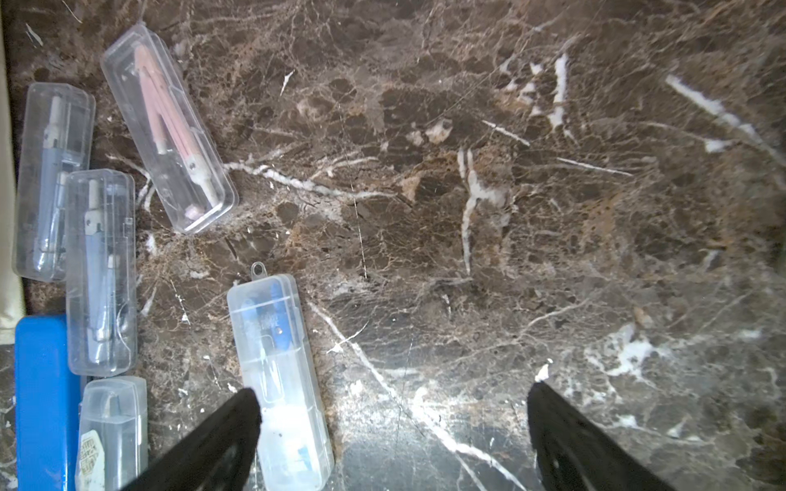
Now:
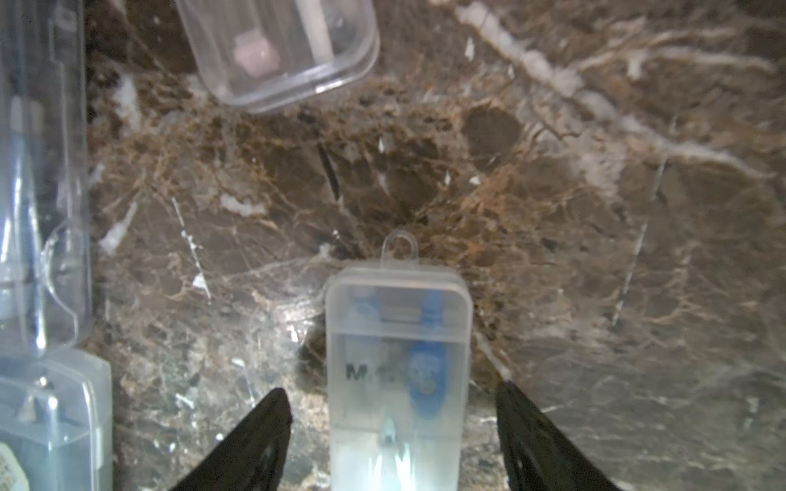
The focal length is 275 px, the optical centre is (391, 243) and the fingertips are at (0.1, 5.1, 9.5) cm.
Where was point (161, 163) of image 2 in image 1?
[165, 266]
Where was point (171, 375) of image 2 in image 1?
[175, 377]
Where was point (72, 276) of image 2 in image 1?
[129, 332]
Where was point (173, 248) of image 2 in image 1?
[172, 304]
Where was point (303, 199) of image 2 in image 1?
[223, 263]
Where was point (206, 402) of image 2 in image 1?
[193, 389]
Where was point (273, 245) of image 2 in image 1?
[214, 288]
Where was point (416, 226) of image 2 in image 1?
[270, 260]
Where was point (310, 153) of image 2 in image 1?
[222, 242]
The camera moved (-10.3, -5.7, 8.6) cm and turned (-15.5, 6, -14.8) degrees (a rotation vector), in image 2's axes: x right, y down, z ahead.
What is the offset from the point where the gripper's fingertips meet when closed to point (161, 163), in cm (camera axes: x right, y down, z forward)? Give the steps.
In image 1: (165, 266)
Lens distortion: small
Corrected for the turn = (165, 266) rotated by (15.5, -6, 14.8) degrees = (112, 118)
Parallax in x = 112 - 161 = -49 px
Pixels from centre = 112 - 391 = -279 px
Depth = (focal length * move right - pixels from centre * move ahead) / parallax = (275 * (-10.3) - (-279) * 8.6) / (-49) = (-2832.5 - (-2399.4)) / (-49) = -433.1 / (-49) = 8.8 cm
Right of the camera: about -7.4 cm
Down from the camera: about -2.4 cm
From the fingertips = (right, down, depth) - fingertips = (-7.4, -2.4, 8.8) - (0.1, 5.1, 9.5) = (-7.5, -7.5, -0.7) cm
Would closing now pinch that exact spot? no
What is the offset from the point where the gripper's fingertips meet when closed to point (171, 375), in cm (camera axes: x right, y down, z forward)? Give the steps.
In image 1: (175, 377)
Lens distortion: small
Corrected for the turn = (175, 377) rotated by (15.5, -6, 14.8) degrees = (122, 240)
Parallax in y = 240 - 375 = -135 px
Pixels from centre = 240 - 243 = -3 px
Depth = (focal length * move down - pixels from centre * move ahead) / parallax = (275 * (-5.7) - (-3) * 8.6) / (-135) = (-1567.5 - (-25.8)) / (-135) = -1541.7 / (-135) = 11.4 cm
Right of the camera: about -9.1 cm
Down from the camera: about 5.1 cm
From the fingertips = (right, down, depth) - fingertips = (-9.1, 5.1, 11.4) - (0.1, 5.1, 9.5) = (-9.2, 0.0, 1.9) cm
Would closing now pinch that exact spot? no
